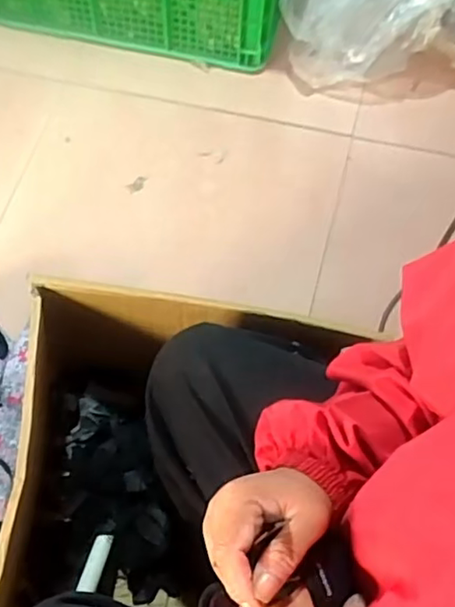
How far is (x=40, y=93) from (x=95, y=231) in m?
0.329

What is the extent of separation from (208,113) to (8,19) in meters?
0.519

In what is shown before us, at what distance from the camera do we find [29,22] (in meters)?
1.467

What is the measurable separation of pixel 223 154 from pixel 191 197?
0.106 m

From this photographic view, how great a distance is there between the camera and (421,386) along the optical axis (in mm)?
411

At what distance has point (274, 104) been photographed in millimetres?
1380

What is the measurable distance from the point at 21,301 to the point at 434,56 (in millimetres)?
924

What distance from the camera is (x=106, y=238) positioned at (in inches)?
48.17

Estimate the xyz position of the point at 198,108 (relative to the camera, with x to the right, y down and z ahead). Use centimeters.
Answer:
(-6.4, -37.0, 136.3)

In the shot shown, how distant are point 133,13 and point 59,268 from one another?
56.5 cm

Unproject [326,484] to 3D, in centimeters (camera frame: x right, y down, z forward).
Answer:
(6.8, 12.7, 41.5)

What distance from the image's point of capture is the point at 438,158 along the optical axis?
4.336ft

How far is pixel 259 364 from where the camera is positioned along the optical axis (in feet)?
2.115

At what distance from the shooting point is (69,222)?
4.002 feet

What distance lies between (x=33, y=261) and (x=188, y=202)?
0.316 meters

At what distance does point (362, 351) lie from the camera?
1.717 ft

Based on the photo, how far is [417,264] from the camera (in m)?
0.487

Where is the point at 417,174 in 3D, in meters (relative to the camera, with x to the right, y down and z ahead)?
(0.363, -0.228, 1.305)
